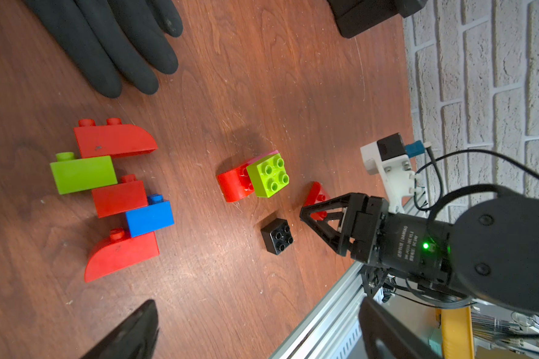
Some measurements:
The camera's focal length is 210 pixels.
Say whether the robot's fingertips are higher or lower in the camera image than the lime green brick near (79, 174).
lower
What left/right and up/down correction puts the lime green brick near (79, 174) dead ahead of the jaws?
left: 11.9 centimeters, up: 3.5 centimeters
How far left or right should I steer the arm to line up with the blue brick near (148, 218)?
left: 8.7 centimeters
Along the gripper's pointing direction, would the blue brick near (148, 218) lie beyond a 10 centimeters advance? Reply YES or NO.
NO
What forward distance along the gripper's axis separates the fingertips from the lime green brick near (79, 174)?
6.1 centimeters
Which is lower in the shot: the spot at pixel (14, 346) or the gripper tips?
the spot at pixel (14, 346)
